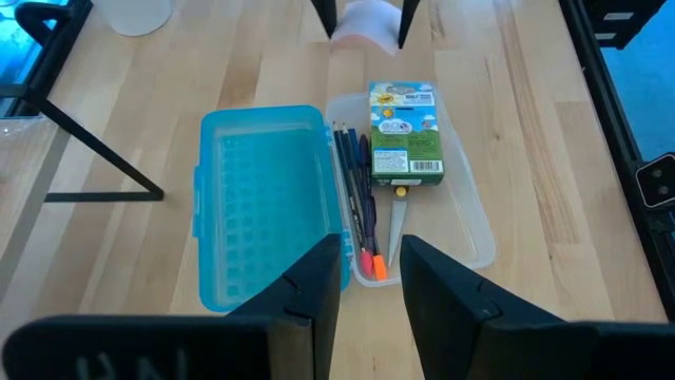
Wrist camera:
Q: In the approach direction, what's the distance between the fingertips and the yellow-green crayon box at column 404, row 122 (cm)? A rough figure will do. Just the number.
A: 27
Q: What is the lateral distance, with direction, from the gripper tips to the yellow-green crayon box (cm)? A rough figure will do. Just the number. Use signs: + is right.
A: 6
